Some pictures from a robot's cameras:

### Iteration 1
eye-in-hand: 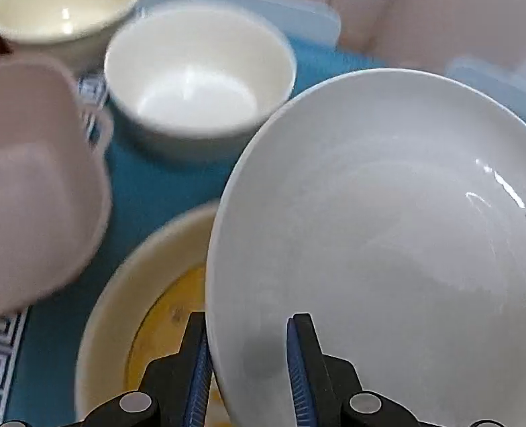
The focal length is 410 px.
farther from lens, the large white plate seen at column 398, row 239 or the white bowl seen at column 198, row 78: the white bowl
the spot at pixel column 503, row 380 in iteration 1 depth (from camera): 0.141m
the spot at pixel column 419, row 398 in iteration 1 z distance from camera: 0.140m

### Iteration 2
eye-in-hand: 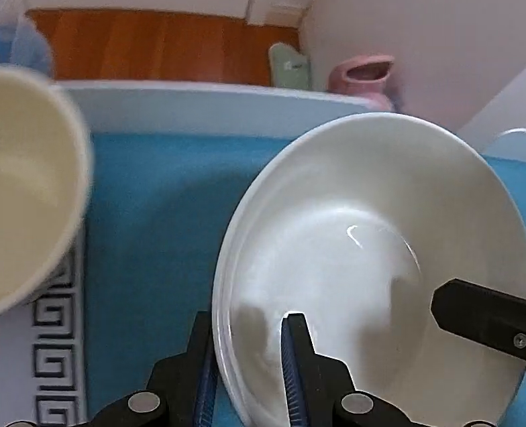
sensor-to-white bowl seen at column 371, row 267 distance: 0.162m

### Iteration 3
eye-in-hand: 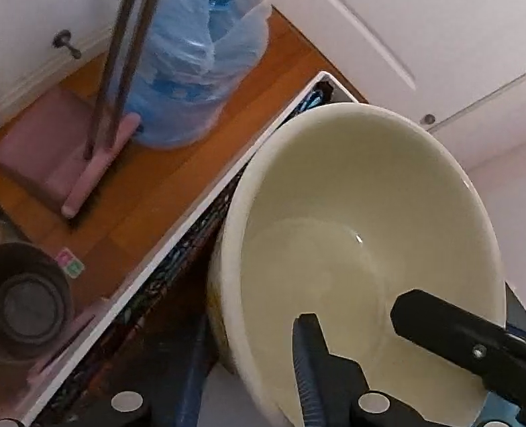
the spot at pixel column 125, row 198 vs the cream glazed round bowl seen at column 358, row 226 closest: the cream glazed round bowl seen at column 358, row 226
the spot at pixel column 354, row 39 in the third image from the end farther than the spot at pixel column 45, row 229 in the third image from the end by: 1.215m
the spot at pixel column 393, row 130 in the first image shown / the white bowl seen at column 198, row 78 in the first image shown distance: 0.169m
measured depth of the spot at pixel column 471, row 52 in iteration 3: 0.998m
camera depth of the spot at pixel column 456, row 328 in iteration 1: 0.150m
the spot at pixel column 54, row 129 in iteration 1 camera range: 0.228m
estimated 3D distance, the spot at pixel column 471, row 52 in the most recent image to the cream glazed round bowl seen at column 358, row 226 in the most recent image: 1.100m
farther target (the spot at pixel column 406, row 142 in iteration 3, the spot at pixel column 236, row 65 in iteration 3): the spot at pixel column 236, row 65 in iteration 3
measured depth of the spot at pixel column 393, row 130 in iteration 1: 0.159m
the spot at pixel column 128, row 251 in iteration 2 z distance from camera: 0.189m
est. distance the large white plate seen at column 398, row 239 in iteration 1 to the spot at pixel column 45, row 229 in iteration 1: 0.190m
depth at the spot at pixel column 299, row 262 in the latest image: 0.159m
